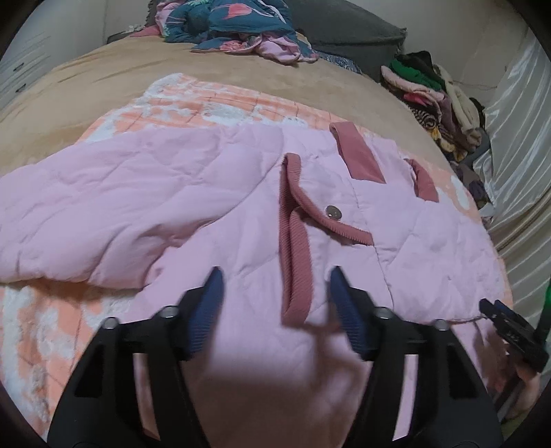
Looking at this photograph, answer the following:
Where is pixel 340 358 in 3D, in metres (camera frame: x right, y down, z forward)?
(0.047, 0.101, 0.124)

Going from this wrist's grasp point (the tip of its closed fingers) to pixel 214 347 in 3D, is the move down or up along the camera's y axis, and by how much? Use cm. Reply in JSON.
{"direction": "down", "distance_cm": 4.2}

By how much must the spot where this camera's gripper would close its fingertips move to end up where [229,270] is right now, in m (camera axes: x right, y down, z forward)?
(-0.031, 0.000, 0.010)

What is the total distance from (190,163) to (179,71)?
45.3cm

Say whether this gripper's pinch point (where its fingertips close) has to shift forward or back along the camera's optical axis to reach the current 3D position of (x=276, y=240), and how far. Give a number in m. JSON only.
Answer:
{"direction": "forward", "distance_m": 0.040}

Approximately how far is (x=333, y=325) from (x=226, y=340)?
0.256 feet

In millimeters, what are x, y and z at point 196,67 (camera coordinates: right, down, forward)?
(-228, -434, 462)

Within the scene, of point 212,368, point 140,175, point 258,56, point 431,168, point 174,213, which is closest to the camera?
point 212,368

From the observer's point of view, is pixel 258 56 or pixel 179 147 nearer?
pixel 179 147

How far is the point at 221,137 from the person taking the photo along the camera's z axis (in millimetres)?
224

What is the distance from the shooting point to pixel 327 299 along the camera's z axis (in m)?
0.130

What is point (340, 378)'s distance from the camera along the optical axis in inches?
4.50

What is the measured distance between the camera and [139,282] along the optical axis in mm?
119

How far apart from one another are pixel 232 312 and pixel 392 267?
0.417 ft

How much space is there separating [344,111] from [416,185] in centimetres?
31.3

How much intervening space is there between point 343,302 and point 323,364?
65 millimetres

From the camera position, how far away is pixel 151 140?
0.184m

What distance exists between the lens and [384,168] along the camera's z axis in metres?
0.307

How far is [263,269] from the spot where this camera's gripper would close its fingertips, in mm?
23

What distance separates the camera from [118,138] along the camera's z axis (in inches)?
6.83

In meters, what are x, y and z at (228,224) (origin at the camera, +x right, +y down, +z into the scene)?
(-0.036, 0.004, 0.159)

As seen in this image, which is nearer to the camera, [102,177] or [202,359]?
[202,359]

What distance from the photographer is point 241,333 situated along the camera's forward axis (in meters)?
0.118

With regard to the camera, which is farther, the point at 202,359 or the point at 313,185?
the point at 313,185

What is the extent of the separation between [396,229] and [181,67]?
643 mm

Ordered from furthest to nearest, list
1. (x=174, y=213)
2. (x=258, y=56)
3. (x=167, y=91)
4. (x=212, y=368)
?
1. (x=258, y=56)
2. (x=167, y=91)
3. (x=174, y=213)
4. (x=212, y=368)

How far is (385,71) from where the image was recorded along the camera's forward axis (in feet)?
4.164
